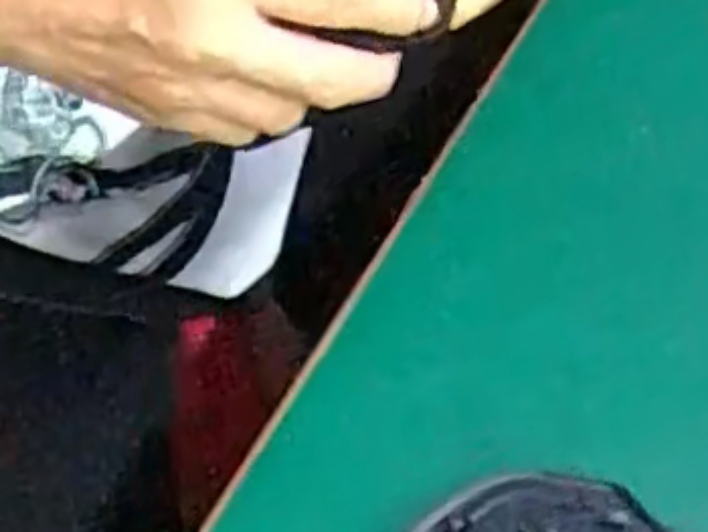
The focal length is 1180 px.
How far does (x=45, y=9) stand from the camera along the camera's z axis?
1.157 ft

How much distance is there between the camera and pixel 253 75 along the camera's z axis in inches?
14.71

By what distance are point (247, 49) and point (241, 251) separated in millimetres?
285

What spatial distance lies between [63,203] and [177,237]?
65 mm

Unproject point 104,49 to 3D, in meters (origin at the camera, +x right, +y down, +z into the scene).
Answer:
(-0.078, -0.068, 0.366)

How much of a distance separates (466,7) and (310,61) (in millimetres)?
98

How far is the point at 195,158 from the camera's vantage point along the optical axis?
0.624 m

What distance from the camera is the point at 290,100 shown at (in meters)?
0.384

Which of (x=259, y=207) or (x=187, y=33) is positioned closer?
(x=187, y=33)

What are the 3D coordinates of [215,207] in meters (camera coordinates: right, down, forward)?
(-0.075, -0.032, 0.639)

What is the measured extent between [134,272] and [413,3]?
0.895ft

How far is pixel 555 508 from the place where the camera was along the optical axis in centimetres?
30.7

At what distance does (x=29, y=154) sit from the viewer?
55.5 cm

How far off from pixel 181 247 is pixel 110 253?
39mm

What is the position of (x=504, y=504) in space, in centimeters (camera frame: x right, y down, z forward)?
(3.9, 6.1, 30.8)

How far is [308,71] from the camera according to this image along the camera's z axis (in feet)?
1.237

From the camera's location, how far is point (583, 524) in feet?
0.995

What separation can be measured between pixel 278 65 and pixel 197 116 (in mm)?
38

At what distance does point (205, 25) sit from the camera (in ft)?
1.168
